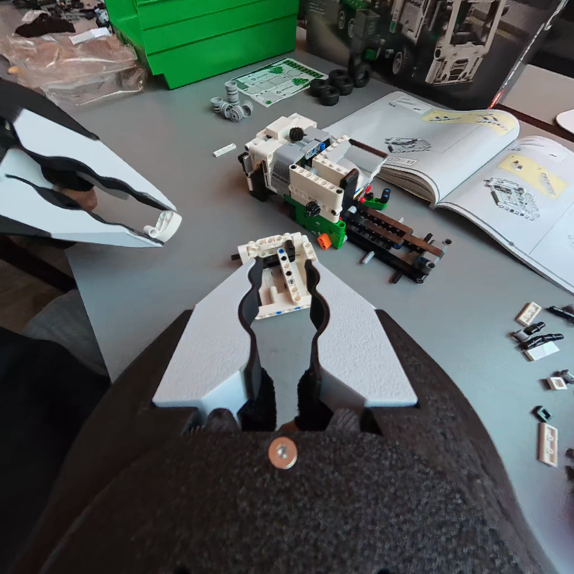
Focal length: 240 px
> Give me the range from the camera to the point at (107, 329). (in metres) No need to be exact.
0.21 metres.
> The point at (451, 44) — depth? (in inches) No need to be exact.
13 inches.
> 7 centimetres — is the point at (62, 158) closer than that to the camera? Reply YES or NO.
NO.
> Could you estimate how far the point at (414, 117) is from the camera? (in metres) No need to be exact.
0.34 metres.
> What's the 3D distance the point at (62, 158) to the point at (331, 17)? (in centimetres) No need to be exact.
49 centimetres.
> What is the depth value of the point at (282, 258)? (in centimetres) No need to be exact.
21 centimetres.
